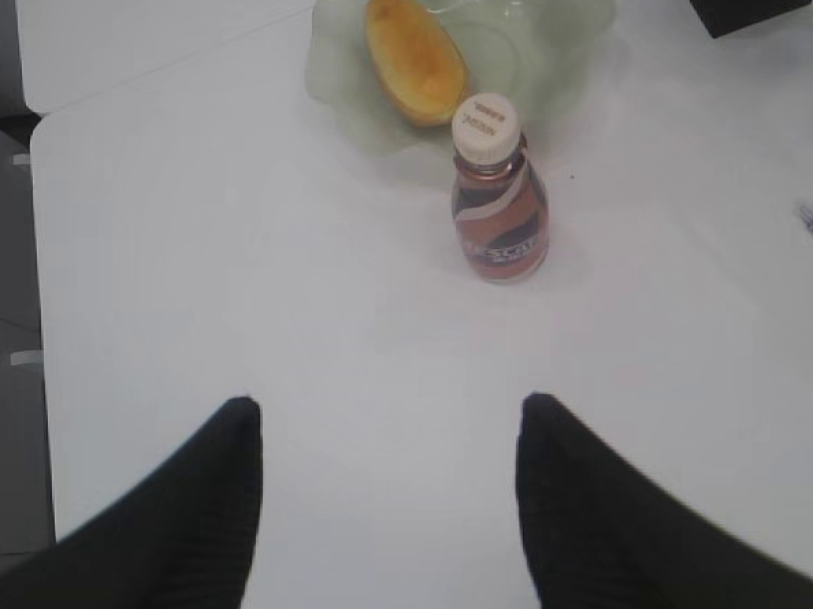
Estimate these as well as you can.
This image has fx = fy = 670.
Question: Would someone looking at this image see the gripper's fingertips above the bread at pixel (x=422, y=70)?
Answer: No.

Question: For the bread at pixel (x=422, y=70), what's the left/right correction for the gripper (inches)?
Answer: Looks like 1.1 inches right.

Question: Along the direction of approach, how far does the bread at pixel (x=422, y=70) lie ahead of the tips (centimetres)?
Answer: 38.1 centimetres along the approach axis.

